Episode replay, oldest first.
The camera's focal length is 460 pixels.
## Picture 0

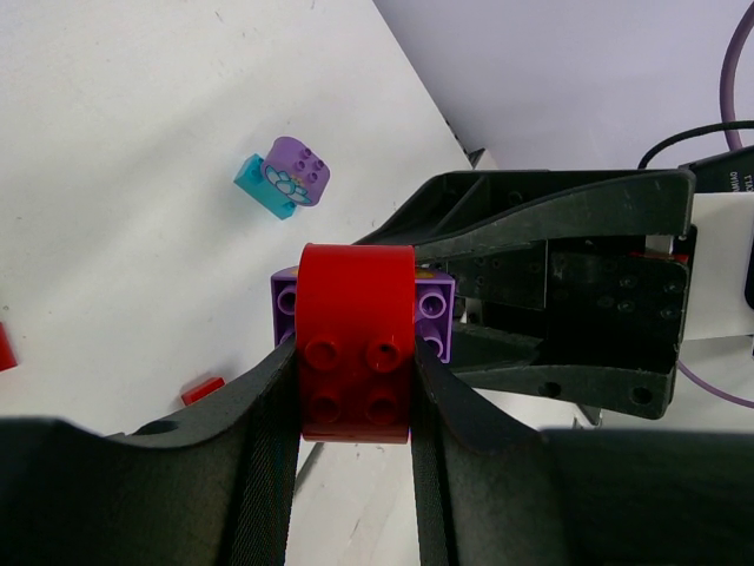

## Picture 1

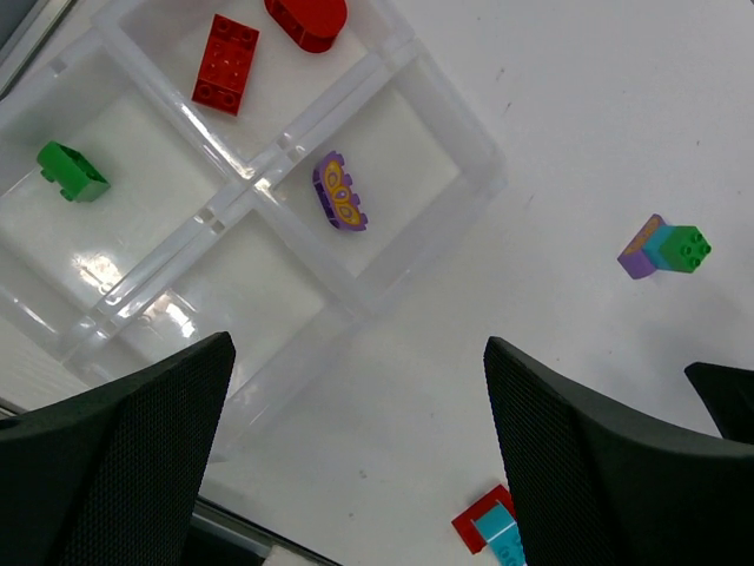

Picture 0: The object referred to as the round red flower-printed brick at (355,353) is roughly 2.1 inches long.
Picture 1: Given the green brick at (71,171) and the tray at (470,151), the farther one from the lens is the tray.
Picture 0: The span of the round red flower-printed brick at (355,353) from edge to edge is 1.2 inches.
